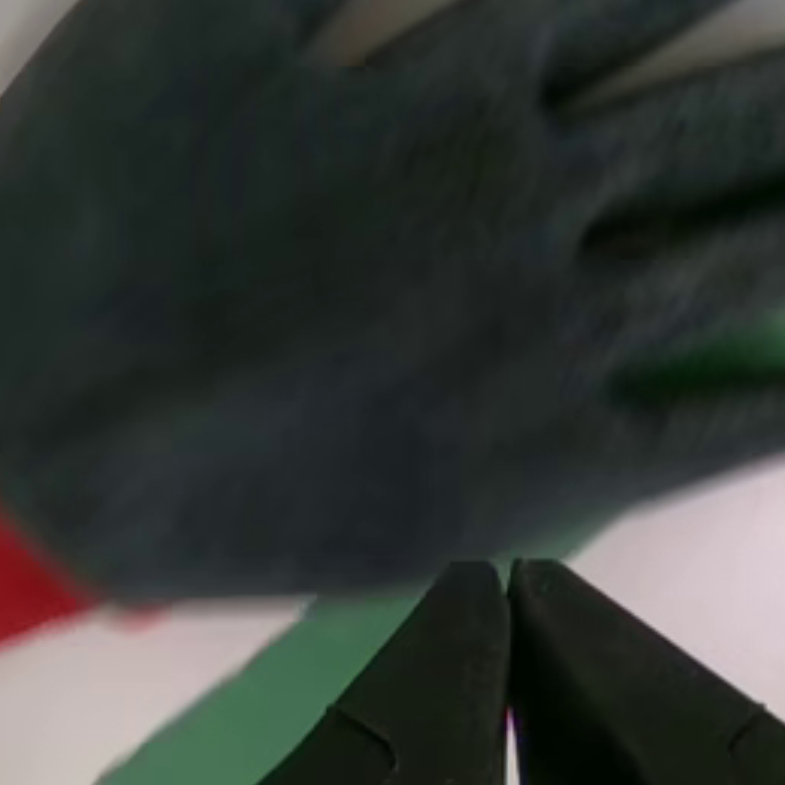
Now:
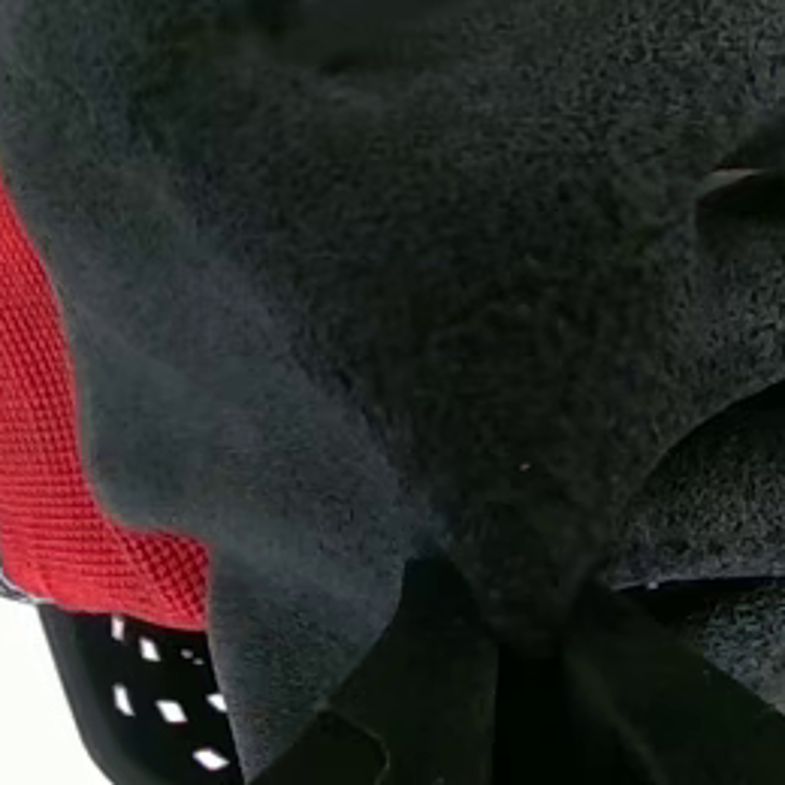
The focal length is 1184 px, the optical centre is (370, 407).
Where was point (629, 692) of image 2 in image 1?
on the gripper
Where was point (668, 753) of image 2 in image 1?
on the gripper
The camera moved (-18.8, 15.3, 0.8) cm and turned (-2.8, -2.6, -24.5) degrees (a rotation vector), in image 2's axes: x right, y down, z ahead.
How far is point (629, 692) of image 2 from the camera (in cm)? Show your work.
Match in image 1: it moves with the camera, so can't triangulate
Estimated depth ≈ 7.5 cm
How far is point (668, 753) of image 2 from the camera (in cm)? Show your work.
Match in image 1: it moves with the camera, so can't triangulate
Estimated depth ≈ 6.7 cm
